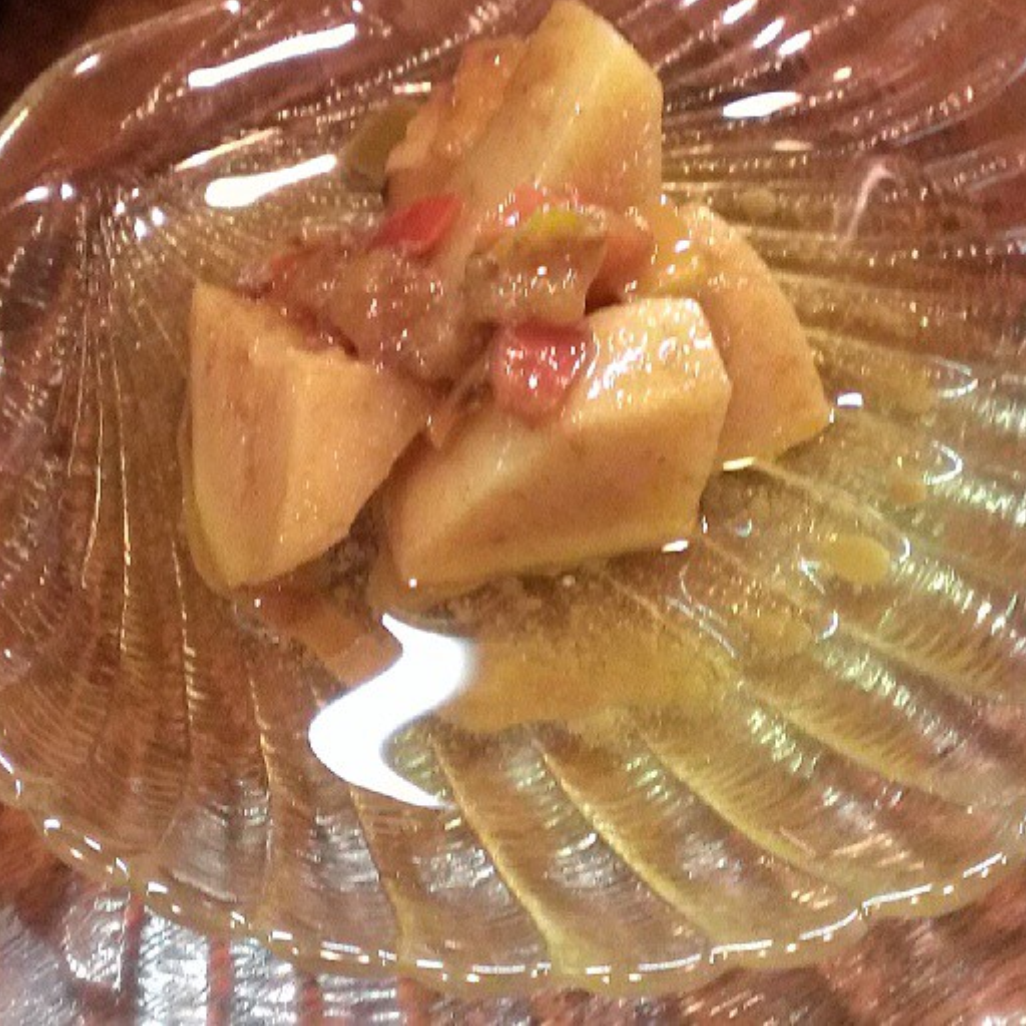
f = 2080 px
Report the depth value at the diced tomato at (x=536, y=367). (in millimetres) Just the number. 250
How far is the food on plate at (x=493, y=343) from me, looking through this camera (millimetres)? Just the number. 253
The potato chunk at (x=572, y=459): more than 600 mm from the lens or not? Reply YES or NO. NO
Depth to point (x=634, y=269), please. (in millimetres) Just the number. 264
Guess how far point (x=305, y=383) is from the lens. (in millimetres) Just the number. 253
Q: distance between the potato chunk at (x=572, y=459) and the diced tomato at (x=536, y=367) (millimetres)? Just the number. 12
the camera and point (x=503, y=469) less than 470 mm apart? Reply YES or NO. YES
